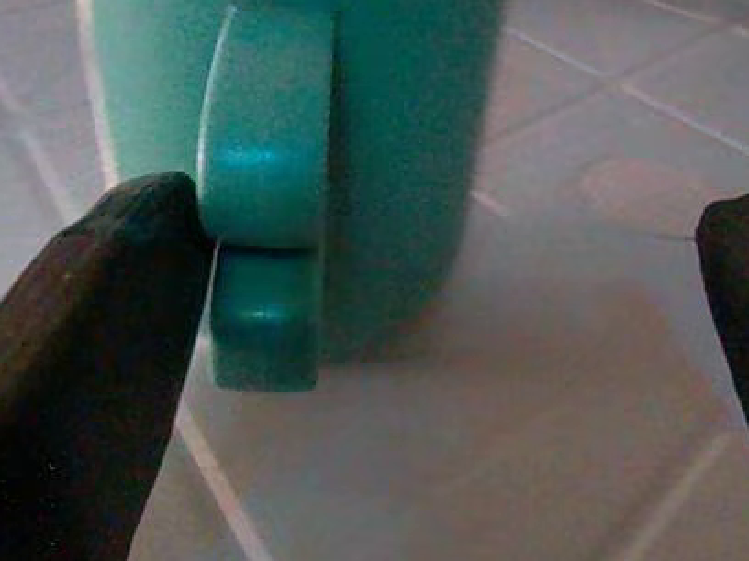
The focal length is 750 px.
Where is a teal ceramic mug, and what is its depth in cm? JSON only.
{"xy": [289, 8], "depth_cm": 10.1}
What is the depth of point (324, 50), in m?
0.097
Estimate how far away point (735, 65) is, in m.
0.327
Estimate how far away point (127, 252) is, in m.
0.074
